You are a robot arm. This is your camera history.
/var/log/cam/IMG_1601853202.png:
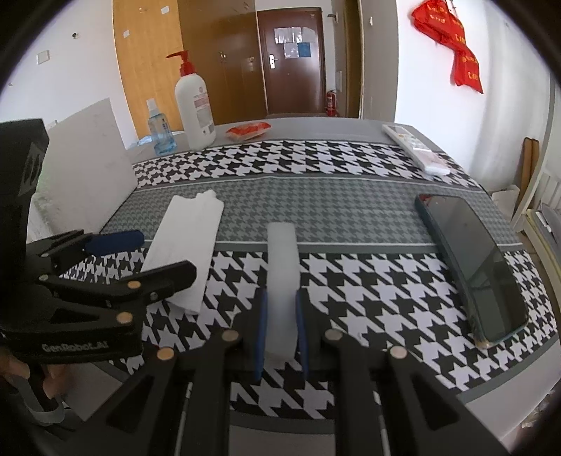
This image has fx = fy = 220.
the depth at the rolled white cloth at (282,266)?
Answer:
approximately 13.9 centimeters
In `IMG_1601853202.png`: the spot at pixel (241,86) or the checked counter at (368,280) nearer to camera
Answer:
the checked counter at (368,280)
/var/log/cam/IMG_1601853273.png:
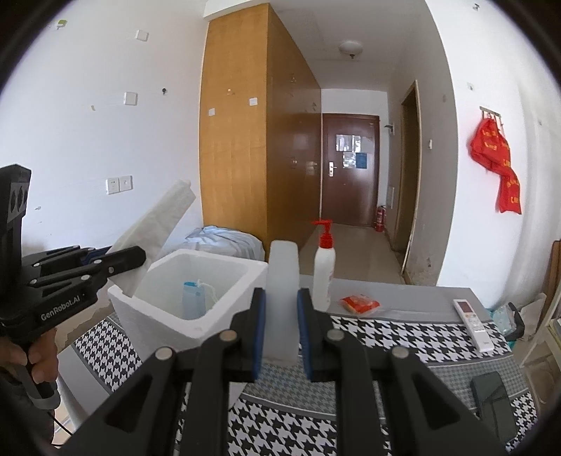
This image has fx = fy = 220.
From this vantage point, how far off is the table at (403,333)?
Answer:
approximately 35.0 centimeters
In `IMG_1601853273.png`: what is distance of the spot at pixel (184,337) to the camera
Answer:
approximately 16.7 centimeters
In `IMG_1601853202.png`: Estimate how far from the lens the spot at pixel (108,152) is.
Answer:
approximately 20.5 centimeters
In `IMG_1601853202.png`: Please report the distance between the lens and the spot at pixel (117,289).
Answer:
approximately 8.1 centimeters
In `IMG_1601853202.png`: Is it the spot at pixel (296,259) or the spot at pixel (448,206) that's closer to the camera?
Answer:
the spot at pixel (296,259)
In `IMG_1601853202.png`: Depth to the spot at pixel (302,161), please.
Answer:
approximately 27.0 centimeters
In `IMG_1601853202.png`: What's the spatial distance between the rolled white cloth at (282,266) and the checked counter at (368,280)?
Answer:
approximately 6.1 centimeters
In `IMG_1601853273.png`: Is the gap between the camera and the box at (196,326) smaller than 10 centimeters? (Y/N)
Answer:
N
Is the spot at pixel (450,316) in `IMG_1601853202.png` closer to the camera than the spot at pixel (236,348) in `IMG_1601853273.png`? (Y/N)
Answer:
N
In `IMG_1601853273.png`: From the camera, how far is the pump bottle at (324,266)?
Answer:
approximately 39.7 centimeters
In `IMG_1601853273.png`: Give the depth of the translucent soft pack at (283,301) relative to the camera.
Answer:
approximately 12.0 centimeters
